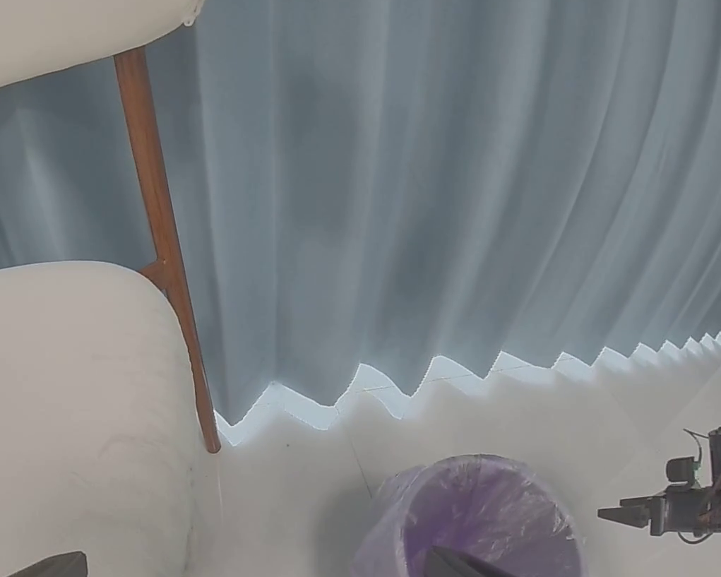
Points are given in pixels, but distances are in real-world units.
> The point at (76, 447) to the point at (325, 94), how far? Roughly is fine. Tell me briefly.
roughly 18 in
> If you stretched a string from the point at (135, 293) straight to the point at (500, 417), how long would it be? Roughly is fine. Tell me briefly.
32 in or so.
> From the camera, how far is the point at (420, 73)? Roughly is fine. Tell me briefly.
21 in from the camera.
> The point at (500, 417) or the point at (299, 282), farther from camera? Tell me briefly.
It's the point at (500, 417).
> depth from camera for the point at (325, 94)
Roughly is fine. Tell me briefly.
Maybe 17 in.
> Find the real distance, not the image one, between the point at (299, 282) and the point at (420, 73). Roughly is fine. Tell me briefly.
My estimate is 14 in.
> Let me know the depth of the point at (135, 293). Roughly is fine. Tell me briefly.
10 in from the camera.
